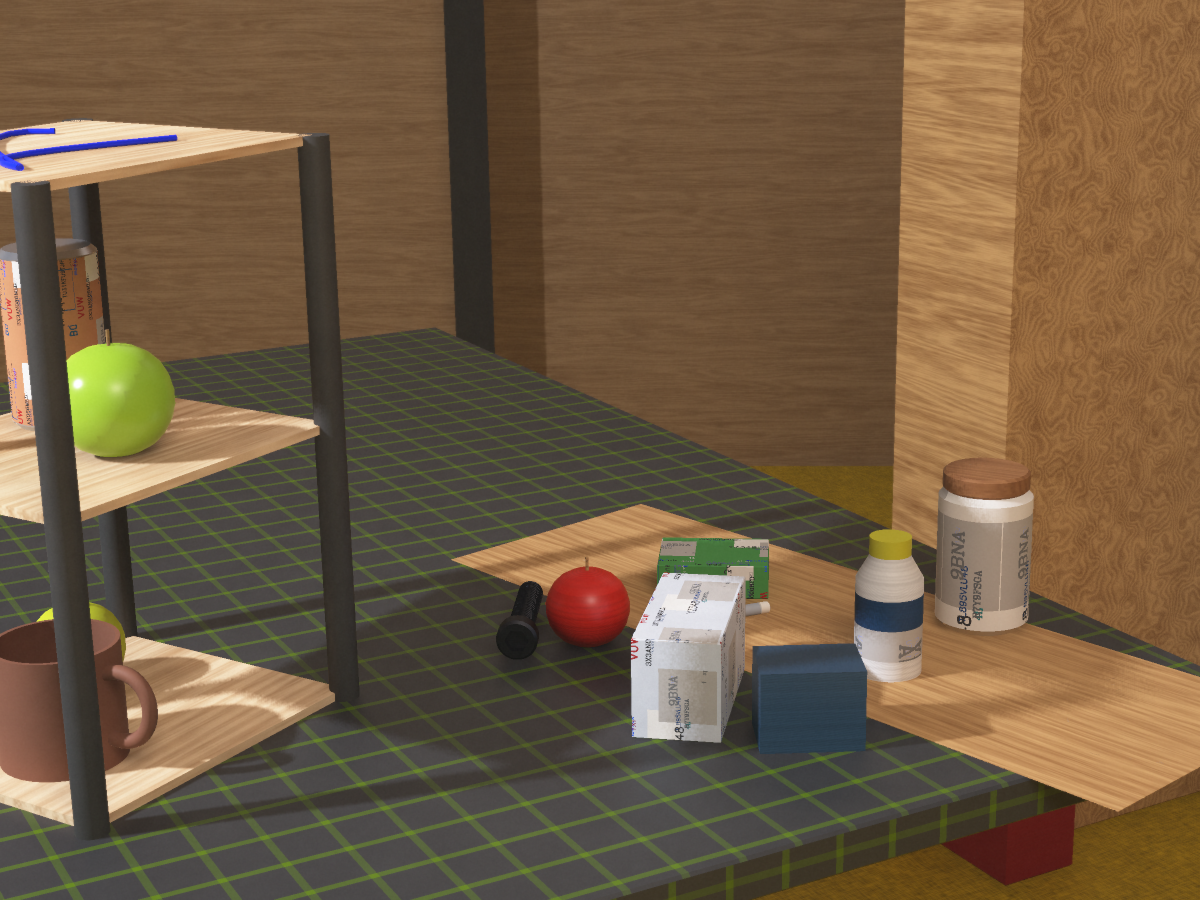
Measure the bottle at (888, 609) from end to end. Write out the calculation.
True span ≈ 10.9 cm
Endpoints: (887, 681), (891, 529)
Apparent span = √((891 − 887)² + (681 − 529)²) = 152 px
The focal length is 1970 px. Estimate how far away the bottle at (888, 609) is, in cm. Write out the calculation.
Depth = focal length × true span / apparent span = 1970 × 10.9 / 152 = 141.3 cm
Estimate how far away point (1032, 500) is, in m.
1.471
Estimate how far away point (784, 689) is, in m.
1.278
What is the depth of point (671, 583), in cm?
140.0
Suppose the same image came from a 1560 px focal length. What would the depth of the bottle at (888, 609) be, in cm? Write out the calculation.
Depth = focal length × true span / apparent span = 1560 × 10.9 / 152 = 111.9 cm
